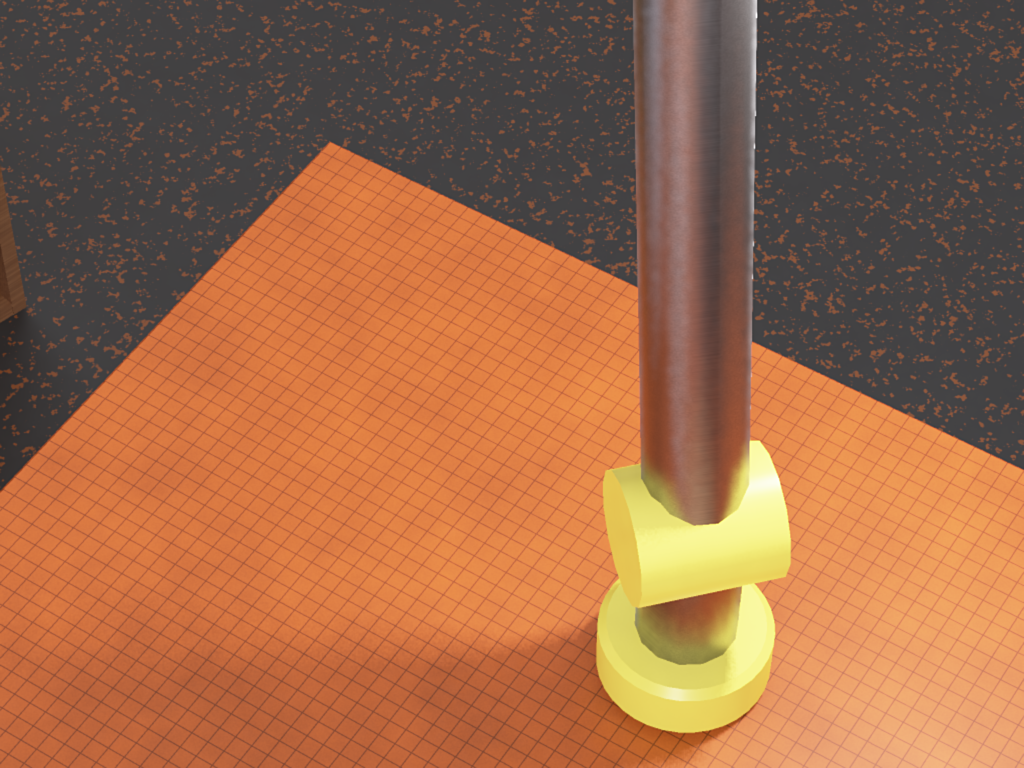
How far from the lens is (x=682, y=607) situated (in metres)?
1.360

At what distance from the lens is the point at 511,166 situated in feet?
8.651

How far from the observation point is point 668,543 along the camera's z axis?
4.319 feet

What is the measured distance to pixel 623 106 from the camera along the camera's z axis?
2686 mm

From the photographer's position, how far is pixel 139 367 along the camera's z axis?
155.7cm

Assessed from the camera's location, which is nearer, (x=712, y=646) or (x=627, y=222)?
(x=712, y=646)

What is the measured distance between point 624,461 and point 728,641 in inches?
6.03

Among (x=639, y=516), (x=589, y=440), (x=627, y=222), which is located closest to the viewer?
(x=639, y=516)

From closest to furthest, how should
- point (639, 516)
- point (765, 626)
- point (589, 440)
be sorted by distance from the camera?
point (639, 516), point (765, 626), point (589, 440)

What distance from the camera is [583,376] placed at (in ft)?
5.101

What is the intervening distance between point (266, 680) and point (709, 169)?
38.8cm

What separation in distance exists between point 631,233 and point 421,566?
114.3 centimetres

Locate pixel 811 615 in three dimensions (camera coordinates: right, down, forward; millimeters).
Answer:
(148, 115, 1458)

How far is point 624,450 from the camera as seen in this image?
152.3 centimetres

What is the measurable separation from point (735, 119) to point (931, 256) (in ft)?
4.645

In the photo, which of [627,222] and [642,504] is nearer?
[642,504]

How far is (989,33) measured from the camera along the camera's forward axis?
9.022 ft

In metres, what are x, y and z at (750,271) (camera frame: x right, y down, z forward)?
(0.101, -0.048, 1.245)

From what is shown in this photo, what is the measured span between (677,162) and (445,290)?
41.6cm

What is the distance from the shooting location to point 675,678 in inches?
54.78

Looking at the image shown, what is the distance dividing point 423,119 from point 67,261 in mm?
353

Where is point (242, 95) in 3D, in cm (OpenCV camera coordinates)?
(-24.7, -26.4, 269.2)
